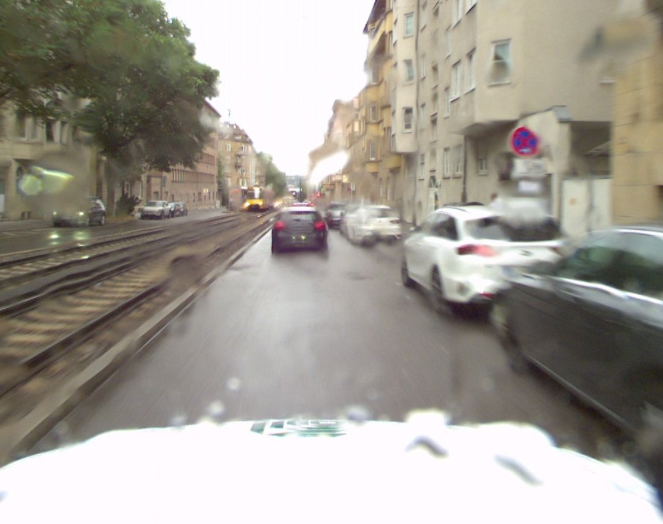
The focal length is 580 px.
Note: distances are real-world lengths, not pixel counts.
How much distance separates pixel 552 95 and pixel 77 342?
1550cm

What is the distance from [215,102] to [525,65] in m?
27.5

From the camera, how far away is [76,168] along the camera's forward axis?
4047cm

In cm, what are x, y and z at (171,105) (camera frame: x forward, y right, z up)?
(3582, -1052, 996)

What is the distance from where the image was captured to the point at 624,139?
11.9 metres

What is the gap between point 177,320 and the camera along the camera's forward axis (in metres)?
7.63

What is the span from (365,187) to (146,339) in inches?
2066

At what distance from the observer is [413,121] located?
32629 mm

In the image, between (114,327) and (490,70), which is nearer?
(114,327)

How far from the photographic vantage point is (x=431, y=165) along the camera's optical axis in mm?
29534

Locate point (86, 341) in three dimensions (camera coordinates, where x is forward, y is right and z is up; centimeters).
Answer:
(663, -287, -90)

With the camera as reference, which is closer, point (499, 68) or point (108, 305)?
point (108, 305)

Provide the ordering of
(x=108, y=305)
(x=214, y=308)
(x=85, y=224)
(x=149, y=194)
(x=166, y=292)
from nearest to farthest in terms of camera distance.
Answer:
(x=214, y=308) < (x=108, y=305) < (x=166, y=292) < (x=85, y=224) < (x=149, y=194)

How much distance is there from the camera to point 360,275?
40.4ft

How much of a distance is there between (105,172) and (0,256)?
113 feet

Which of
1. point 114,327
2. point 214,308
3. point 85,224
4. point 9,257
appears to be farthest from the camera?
point 85,224

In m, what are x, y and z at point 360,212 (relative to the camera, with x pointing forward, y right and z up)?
(21.12, 0.97, 1.81)

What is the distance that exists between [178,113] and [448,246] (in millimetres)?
31890

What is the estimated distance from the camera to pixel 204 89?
36824mm

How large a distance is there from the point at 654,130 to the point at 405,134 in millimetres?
22738

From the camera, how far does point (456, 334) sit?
24.8 ft

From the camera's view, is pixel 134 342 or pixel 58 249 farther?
pixel 58 249

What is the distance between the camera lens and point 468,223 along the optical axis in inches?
306
